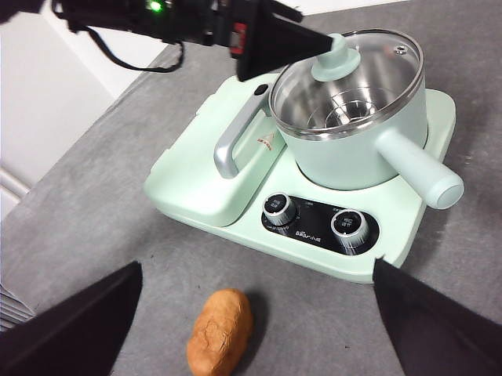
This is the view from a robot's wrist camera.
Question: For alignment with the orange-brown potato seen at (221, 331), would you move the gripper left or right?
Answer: Left.

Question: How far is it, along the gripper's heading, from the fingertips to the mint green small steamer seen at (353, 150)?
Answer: 8.6 inches.

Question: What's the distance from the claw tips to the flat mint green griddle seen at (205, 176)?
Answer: 13.2 inches.

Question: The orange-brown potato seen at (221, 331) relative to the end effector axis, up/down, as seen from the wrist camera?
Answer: 7.6 inches down.

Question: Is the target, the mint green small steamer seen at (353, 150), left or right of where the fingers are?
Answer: Right.

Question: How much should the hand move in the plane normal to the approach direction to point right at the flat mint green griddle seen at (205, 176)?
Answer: 2.6 inches left, then 3.1 inches down.

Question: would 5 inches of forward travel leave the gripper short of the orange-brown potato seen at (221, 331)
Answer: Yes.

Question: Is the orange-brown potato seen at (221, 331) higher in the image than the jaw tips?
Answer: No.

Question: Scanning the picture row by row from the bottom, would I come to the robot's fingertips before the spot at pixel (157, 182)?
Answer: Yes.

